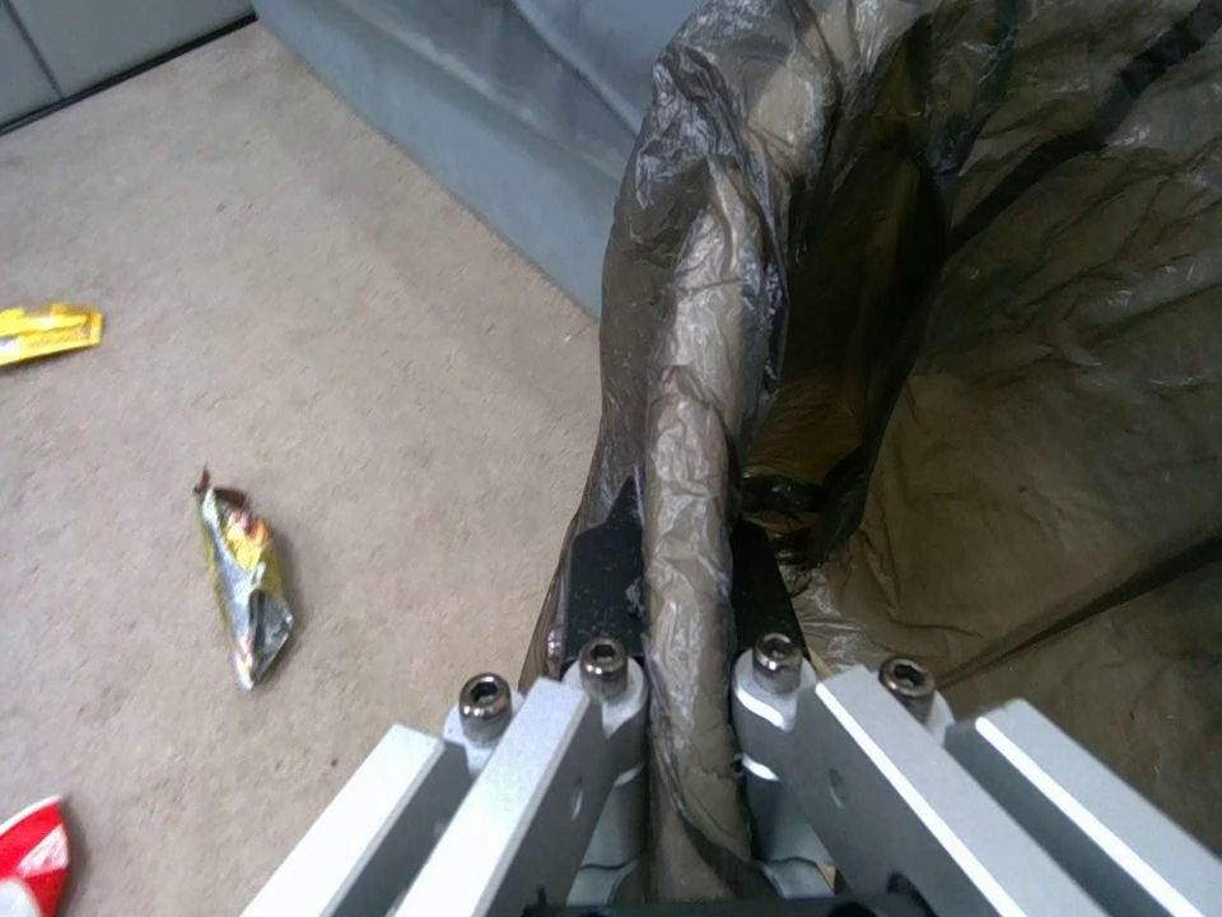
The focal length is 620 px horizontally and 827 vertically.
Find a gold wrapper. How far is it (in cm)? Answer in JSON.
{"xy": [243, 568], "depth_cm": 57.6}
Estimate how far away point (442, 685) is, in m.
0.53
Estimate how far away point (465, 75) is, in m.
0.67
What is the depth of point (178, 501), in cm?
67.6
